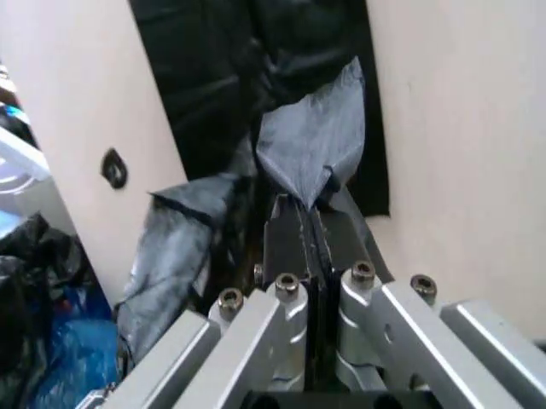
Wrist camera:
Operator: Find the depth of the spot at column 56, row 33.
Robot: approx. 21.3 inches
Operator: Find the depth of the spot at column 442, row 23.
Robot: approx. 15.0 inches
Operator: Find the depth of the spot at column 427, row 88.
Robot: approx. 16.1 inches
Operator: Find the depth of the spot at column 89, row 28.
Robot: approx. 20.6 inches
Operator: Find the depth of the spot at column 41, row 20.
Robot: approx. 21.3 inches
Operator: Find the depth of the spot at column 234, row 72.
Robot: approx. 16.2 inches
